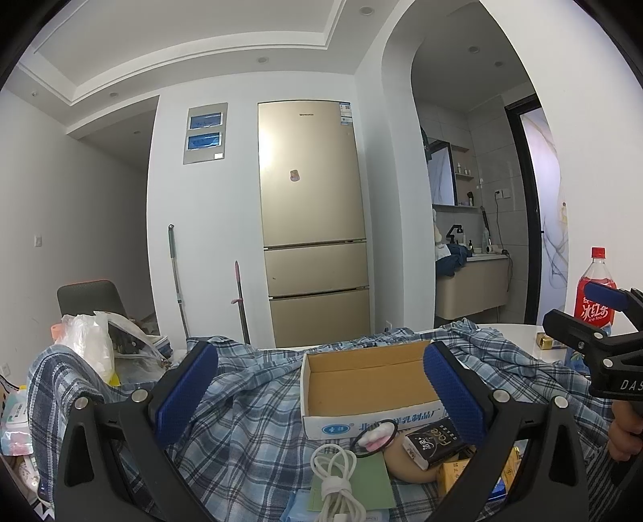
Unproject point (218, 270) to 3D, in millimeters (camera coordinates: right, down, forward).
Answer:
(-726, 0, 1634)

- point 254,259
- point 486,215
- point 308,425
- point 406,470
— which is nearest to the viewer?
point 406,470

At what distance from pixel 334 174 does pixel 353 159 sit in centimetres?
14.3

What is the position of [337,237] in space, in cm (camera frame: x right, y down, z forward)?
(7.9, -17.1, 124.6)

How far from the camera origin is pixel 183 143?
1.486 metres

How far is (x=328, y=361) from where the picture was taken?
0.420 m

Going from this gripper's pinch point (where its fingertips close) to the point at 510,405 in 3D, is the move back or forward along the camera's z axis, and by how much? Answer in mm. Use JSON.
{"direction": "back", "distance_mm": 78}

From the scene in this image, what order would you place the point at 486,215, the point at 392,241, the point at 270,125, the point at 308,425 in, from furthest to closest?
1. the point at 486,215
2. the point at 392,241
3. the point at 270,125
4. the point at 308,425

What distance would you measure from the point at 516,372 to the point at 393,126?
1.508 meters

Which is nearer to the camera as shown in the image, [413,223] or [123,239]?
[413,223]

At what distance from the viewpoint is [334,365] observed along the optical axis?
420 mm

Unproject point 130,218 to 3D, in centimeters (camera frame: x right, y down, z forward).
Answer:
(-269.3, -74.3, 266.0)

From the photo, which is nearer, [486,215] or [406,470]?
[406,470]

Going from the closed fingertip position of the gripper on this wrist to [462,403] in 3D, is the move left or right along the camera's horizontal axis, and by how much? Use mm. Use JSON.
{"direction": "right", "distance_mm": 50}

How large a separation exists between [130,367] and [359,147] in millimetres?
1937

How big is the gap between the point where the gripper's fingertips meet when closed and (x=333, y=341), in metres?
1.213

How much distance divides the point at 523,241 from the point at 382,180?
52.98 inches

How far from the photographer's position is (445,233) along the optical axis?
192.7 cm

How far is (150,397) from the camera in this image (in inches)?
2.38

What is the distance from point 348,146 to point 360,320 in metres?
0.944

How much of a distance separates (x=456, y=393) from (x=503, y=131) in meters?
2.501

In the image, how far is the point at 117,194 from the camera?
2.327 m

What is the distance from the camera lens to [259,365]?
45.3cm

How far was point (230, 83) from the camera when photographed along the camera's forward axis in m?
1.489

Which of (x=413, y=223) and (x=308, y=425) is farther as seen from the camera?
(x=413, y=223)

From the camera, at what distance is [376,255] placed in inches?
70.68

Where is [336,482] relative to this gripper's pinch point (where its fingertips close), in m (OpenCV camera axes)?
(0.012, 0.133, 0.011)
